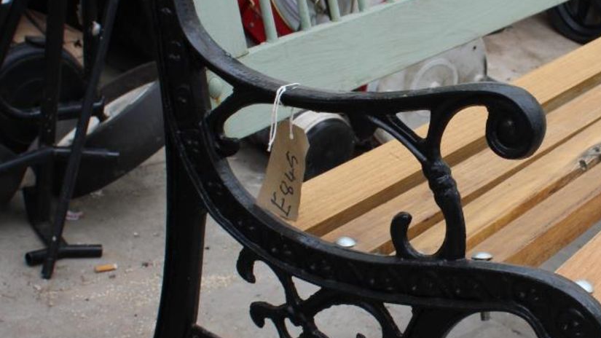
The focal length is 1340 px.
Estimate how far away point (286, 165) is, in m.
1.809
